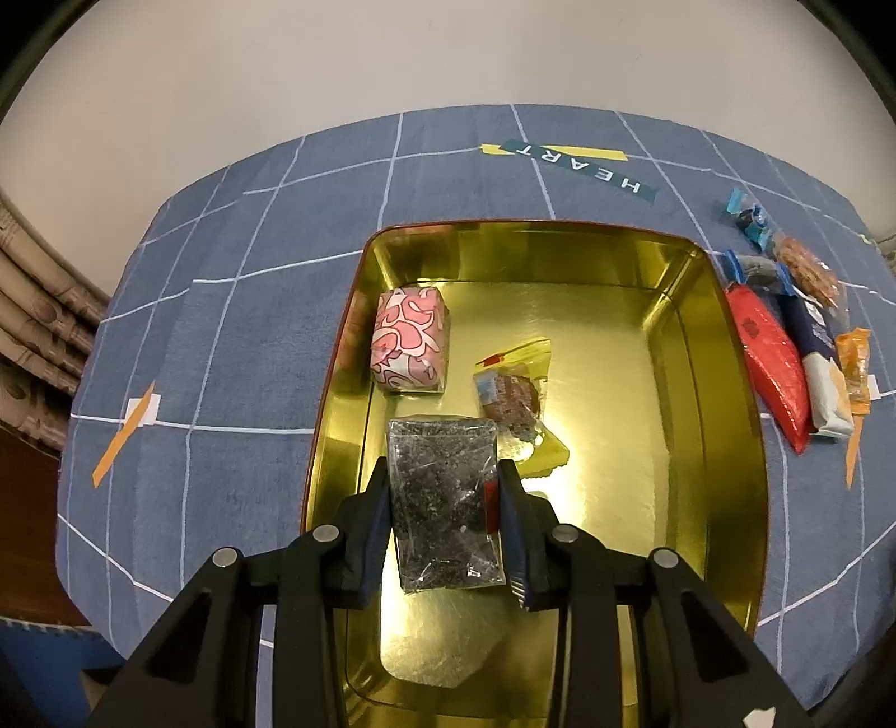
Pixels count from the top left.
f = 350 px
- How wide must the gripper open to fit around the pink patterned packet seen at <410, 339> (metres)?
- 0.037 m
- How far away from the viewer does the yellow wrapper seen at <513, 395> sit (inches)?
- 5.5 in
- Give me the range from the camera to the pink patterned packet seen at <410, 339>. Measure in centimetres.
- 15.6 cm
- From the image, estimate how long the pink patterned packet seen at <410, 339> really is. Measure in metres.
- 0.053 m
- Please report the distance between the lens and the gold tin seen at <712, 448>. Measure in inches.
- 5.1 in
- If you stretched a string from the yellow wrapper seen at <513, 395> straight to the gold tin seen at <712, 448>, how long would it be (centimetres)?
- 10.7 cm
